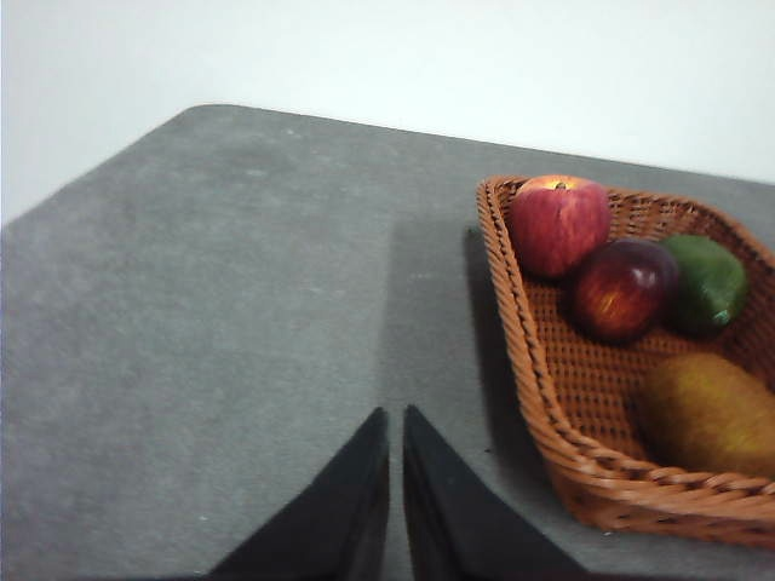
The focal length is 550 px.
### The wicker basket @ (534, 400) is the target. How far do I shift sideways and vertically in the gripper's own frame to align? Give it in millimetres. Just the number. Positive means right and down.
[53, 46]

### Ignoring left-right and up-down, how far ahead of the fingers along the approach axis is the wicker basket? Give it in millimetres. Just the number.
84

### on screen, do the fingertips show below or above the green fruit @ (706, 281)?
below

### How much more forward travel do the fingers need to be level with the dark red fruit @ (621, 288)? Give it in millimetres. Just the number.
194

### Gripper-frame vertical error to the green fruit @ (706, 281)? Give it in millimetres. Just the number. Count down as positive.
42

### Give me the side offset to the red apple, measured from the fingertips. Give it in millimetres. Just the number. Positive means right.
106

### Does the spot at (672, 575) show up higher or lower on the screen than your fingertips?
lower

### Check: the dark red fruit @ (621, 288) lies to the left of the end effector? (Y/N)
N

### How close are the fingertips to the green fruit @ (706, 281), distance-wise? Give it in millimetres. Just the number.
288

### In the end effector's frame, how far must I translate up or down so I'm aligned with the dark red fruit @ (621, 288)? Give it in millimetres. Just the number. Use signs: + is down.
39

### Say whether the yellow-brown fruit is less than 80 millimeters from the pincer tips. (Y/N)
N

